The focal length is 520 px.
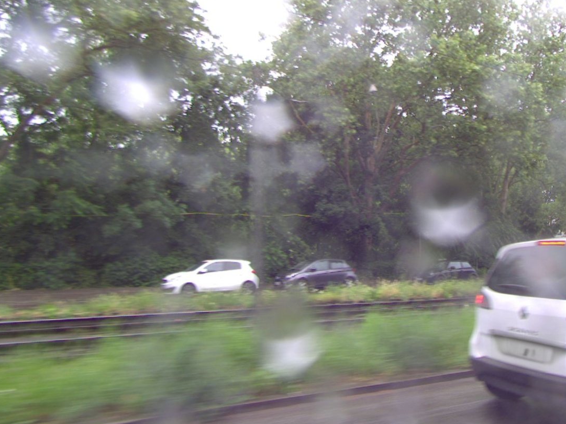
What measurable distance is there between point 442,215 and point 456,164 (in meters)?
3.80

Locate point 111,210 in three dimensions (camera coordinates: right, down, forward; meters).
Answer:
(-7.47, -0.02, 24.16)

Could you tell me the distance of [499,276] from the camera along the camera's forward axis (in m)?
3.96

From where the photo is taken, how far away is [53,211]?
2195 cm

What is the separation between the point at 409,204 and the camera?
34354 mm

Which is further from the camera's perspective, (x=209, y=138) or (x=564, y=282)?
(x=209, y=138)

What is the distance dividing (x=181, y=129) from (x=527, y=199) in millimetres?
27870

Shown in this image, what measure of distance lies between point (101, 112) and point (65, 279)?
24.0ft

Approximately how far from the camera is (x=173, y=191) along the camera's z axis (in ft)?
90.9

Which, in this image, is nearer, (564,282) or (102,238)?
(564,282)

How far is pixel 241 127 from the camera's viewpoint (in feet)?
92.3

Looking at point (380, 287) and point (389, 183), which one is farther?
point (389, 183)

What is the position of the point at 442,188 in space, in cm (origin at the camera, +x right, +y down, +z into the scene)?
(1098, -160, 3440)

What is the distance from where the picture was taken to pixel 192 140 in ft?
91.8

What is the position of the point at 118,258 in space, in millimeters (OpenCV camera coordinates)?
(-7469, 2103, 24993)

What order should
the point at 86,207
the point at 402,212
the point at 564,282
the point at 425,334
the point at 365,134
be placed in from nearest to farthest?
the point at 564,282, the point at 425,334, the point at 86,207, the point at 365,134, the point at 402,212

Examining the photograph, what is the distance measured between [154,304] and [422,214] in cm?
2438

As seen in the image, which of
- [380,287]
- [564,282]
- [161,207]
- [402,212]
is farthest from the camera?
[402,212]

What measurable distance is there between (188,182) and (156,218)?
4.76m

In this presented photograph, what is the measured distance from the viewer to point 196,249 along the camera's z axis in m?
27.6

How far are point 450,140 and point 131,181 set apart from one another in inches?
658

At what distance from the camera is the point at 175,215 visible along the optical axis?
2506 cm

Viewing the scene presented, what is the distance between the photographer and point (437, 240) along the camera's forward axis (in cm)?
3418
